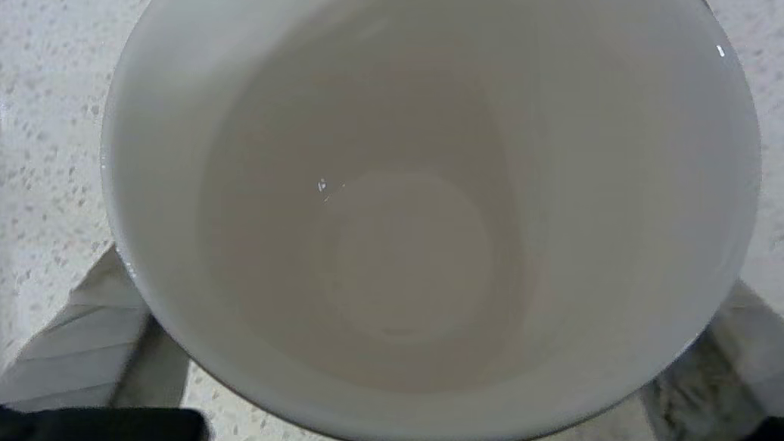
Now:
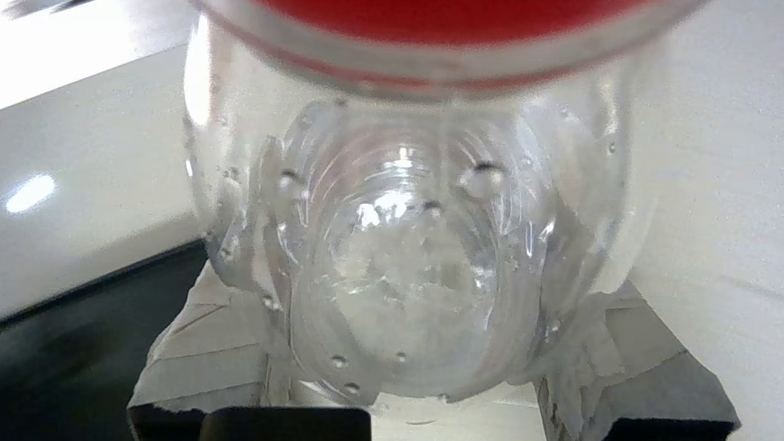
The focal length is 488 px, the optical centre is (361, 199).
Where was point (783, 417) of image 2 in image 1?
out of view
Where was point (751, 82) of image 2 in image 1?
out of view
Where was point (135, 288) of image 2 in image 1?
out of view
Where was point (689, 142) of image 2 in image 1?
out of view
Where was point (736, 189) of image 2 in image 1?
out of view
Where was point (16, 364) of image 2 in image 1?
out of view
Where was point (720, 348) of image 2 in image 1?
out of view
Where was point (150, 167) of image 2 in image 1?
out of view
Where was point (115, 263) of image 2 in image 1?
out of view
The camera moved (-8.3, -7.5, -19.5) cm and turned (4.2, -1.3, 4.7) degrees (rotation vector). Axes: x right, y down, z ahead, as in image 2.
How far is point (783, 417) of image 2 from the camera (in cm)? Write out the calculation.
Match in image 1: out of view, so can't triangulate
Depth ≈ 32.5 cm
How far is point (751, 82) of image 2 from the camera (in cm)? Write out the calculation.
Match in image 1: out of view, so can't triangulate
Depth ≈ 40.4 cm
